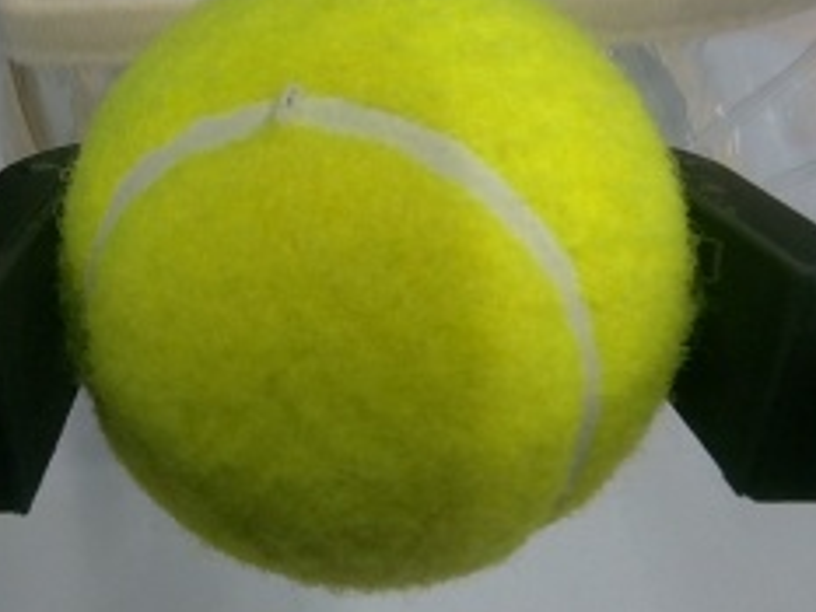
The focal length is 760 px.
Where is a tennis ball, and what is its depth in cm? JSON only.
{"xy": [379, 260], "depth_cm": 6.4}
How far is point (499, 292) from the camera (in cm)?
6.4
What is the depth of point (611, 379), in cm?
7.0
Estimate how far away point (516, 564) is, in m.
0.268
